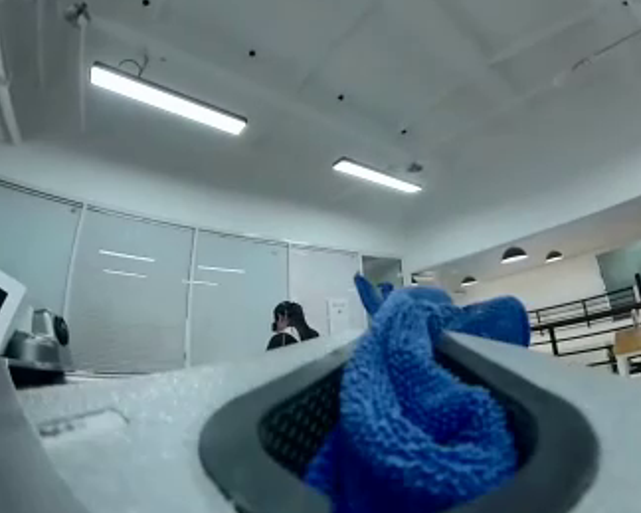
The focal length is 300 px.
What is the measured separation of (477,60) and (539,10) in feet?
2.608

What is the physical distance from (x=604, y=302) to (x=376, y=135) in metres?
7.606

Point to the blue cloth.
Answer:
(414, 434)

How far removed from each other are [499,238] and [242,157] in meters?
3.521

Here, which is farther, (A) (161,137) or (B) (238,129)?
(A) (161,137)

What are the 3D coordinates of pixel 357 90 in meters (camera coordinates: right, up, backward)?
(0.325, 1.772, -2.882)

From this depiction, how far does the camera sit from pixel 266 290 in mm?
3452

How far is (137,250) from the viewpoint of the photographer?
2.826m

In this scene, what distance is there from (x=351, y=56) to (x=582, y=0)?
229.6cm

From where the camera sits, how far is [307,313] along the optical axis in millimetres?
3655

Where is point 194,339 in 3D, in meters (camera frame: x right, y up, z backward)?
(-1.204, -0.806, -2.963)

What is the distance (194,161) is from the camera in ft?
10.603

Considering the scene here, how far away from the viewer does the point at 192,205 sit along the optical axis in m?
3.181

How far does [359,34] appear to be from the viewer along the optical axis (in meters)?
2.179

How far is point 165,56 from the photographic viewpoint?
7.716 feet

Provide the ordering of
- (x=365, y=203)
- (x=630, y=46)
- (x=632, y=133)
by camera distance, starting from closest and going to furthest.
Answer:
(x=630, y=46), (x=632, y=133), (x=365, y=203)

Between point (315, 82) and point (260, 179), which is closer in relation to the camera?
point (315, 82)

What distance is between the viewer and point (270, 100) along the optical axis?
2855 millimetres
